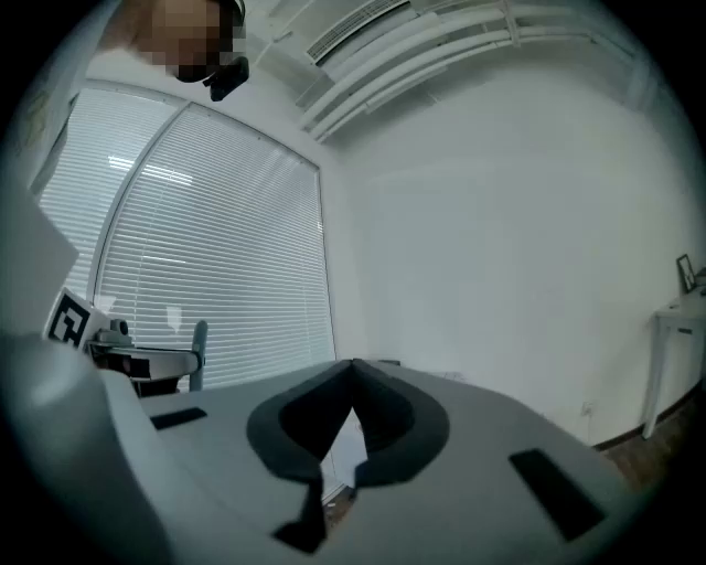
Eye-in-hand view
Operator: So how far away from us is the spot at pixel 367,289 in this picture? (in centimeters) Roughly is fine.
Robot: 116 centimeters or so.
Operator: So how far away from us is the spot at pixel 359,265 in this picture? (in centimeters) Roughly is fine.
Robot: 123 centimeters or so.
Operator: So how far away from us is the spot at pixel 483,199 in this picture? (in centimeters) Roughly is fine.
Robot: 72 centimeters or so.
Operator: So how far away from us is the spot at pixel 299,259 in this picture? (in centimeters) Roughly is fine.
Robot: 90 centimeters or so.
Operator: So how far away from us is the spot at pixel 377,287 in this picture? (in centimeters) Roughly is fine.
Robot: 111 centimeters or so.
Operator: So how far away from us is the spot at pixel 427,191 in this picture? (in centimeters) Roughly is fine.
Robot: 93 centimeters or so.
